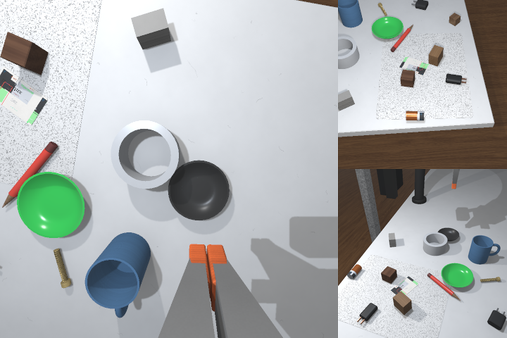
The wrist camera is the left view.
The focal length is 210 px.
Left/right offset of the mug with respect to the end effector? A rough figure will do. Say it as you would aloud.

left fourteen centimetres

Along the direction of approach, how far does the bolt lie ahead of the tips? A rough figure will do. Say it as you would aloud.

twenty-two centimetres

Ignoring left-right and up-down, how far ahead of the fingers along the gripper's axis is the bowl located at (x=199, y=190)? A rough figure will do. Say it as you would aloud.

twenty-three centimetres

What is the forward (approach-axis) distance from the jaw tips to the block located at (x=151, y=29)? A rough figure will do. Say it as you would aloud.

nineteen centimetres

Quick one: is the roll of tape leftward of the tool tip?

yep

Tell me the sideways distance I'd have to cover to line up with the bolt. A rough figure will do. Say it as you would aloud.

left twenty-three centimetres

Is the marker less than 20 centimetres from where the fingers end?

nope

